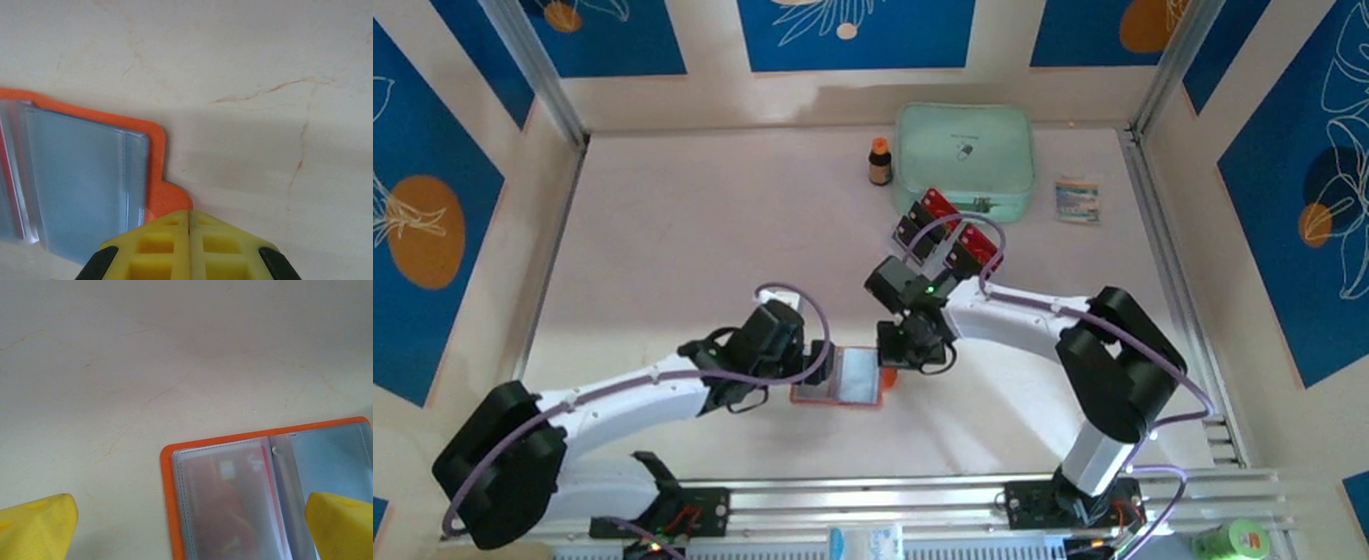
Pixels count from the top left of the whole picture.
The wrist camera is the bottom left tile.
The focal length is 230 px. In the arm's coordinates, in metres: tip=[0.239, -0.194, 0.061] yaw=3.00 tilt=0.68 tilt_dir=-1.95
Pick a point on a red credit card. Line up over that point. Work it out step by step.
Red credit card: pixel (233, 507)
Spot straight below the gripper: (177, 493)
Error right in the picture ≈ 0.035 m
Error up in the picture ≈ -0.010 m
Picture right, in the arm's axes = (cos(yaw), sin(yaw)) = (cos(3.00), sin(3.00)) = (-0.990, 0.141)
Picture up, in the arm's axes = (-sin(yaw), cos(yaw)) = (-0.141, -0.990)
Move = error right · picture right + error up · picture up = 0.035 · (-0.990, 0.141) + (-0.010) · (-0.141, -0.990) = (-0.033, 0.015) m
Goal = tip + move = (0.239, -0.194) + (-0.033, 0.015) = (0.206, -0.179) m
Length of the move = √((-0.033)² + 0.015²) = 0.036 m
Already lined up (within 0.02 m)? 0.036 ≥ 0.02, so no
